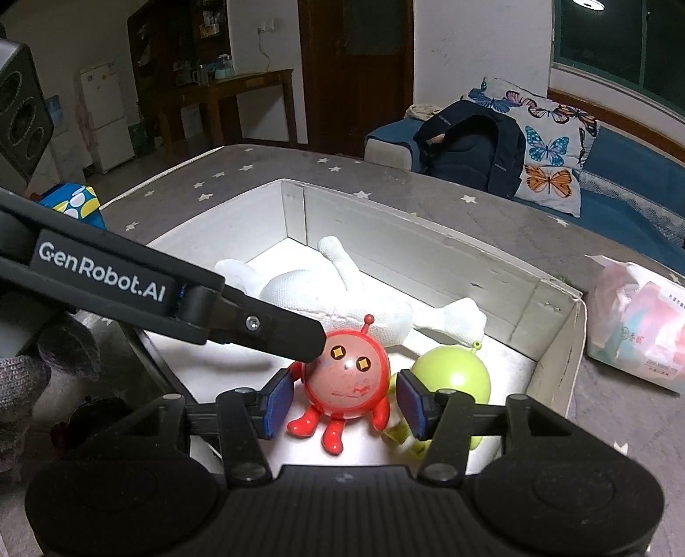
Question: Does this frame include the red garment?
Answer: No

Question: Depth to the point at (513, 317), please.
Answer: Approximately 8.2 in

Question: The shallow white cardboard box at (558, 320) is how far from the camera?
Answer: Approximately 7.2 in

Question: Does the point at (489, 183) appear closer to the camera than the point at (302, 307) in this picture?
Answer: No

